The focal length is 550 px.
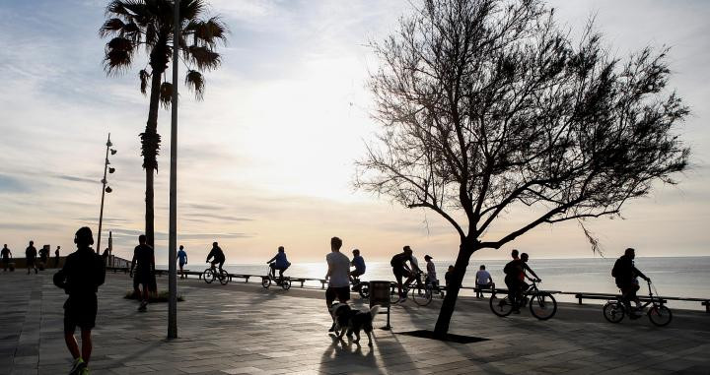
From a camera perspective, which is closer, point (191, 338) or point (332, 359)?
point (332, 359)

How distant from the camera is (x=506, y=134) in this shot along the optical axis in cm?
1157

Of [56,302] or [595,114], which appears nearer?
[595,114]

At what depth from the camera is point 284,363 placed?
8.69 m

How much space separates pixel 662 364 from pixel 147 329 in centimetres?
1013

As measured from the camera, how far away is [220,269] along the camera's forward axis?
29.6 metres

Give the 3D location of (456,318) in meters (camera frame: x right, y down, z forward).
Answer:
(2.84, 3.69, 15.42)

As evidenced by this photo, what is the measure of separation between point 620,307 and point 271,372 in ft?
34.4

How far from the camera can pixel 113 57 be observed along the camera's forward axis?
19344 millimetres

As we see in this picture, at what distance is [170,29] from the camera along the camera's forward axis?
19516mm

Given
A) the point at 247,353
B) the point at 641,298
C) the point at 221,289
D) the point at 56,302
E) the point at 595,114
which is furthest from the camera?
the point at 221,289

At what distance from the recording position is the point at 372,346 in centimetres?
1041

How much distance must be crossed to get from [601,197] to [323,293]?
1533cm

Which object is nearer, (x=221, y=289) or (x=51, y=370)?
(x=51, y=370)

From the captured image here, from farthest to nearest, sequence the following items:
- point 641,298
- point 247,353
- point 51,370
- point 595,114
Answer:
point 641,298, point 595,114, point 247,353, point 51,370

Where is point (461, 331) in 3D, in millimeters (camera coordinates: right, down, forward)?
(2463, 3346, 12750)

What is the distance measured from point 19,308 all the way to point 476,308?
46.6 ft

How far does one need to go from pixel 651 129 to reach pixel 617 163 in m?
0.99

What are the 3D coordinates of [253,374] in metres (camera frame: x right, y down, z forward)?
(-1.44, 2.67, 7.83)

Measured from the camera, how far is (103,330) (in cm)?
1186

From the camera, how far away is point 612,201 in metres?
11.8

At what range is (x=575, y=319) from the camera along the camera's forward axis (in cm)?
1527

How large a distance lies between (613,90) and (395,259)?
33.0 feet
